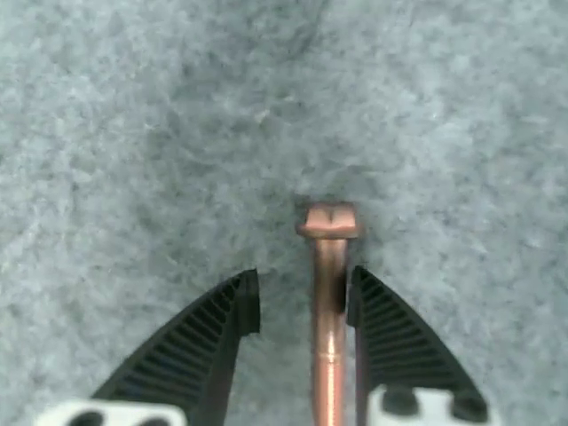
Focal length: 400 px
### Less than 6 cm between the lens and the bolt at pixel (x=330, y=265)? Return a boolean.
false

